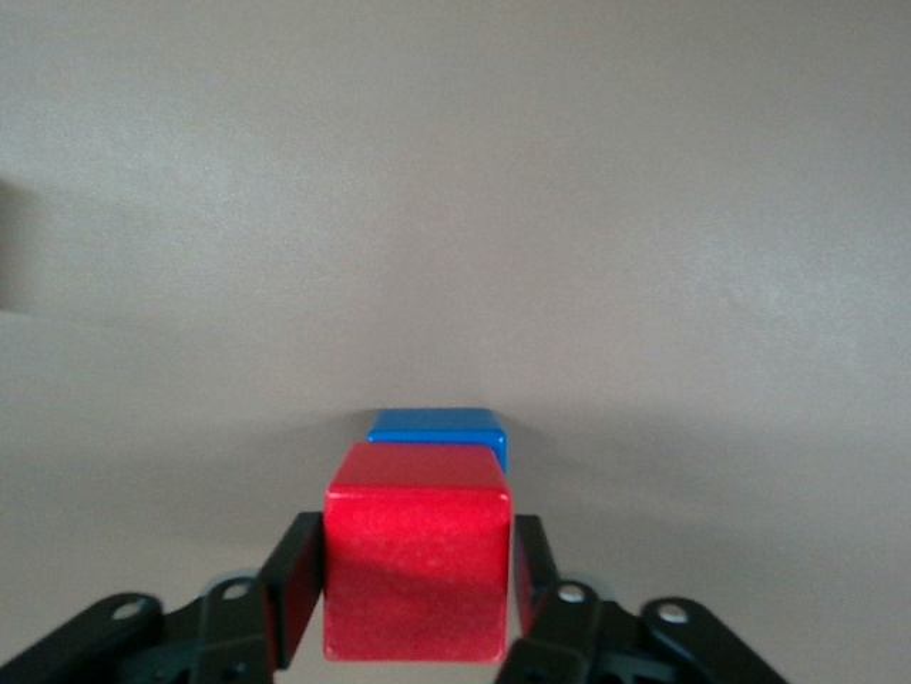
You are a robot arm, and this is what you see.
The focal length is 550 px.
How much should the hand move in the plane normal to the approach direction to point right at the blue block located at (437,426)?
0.3 cm to the right / 2.4 cm up
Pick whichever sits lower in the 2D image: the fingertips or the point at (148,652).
the point at (148,652)
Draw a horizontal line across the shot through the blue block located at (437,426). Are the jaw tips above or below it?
below
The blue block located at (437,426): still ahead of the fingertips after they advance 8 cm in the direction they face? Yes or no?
no
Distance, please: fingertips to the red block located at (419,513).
2.7 cm
